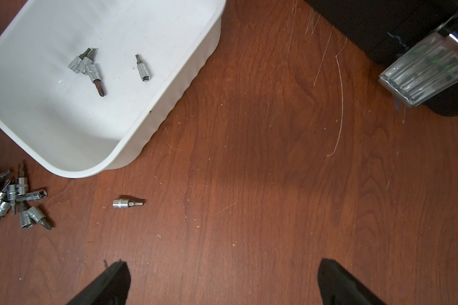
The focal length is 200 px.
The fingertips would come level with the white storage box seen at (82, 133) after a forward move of 16.8 centimetres.
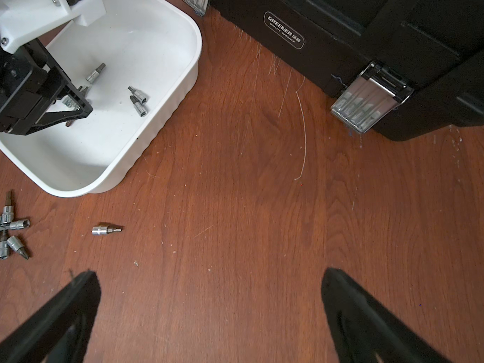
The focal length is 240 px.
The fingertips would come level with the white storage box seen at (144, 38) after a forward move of 32.8 centimetres.
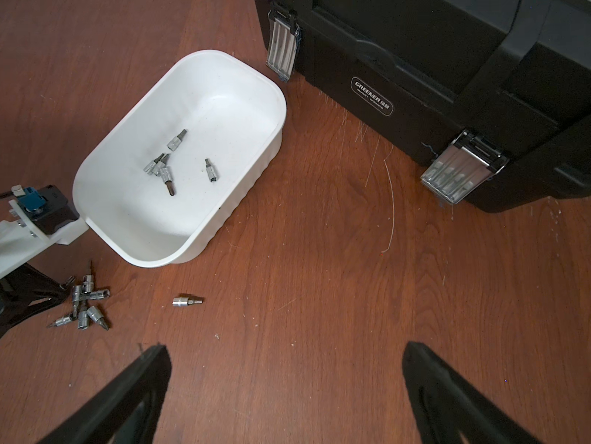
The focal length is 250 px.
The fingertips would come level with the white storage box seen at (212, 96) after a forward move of 34.1 centimetres.
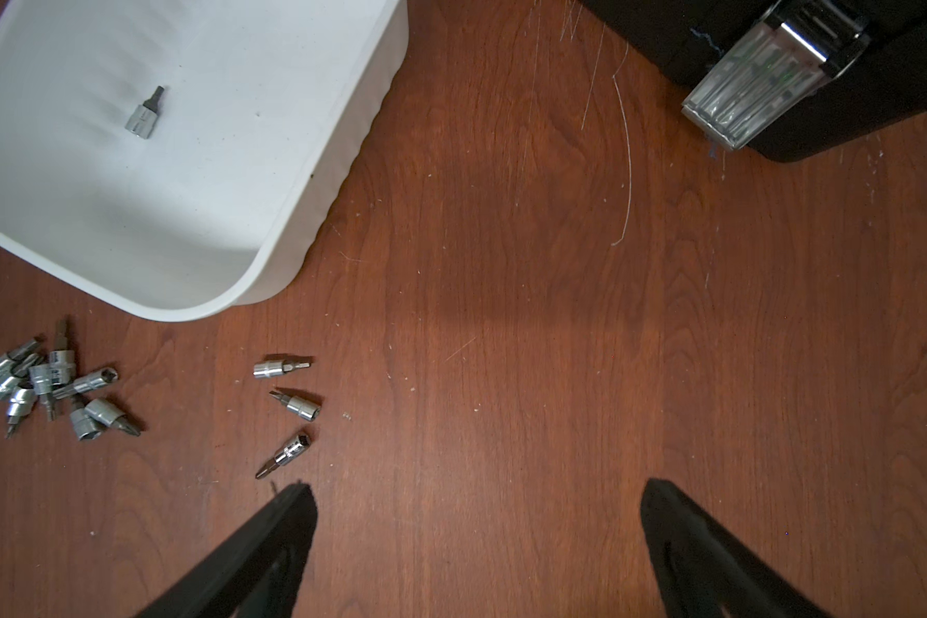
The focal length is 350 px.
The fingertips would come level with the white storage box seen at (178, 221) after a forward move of 16.3 centimetres.
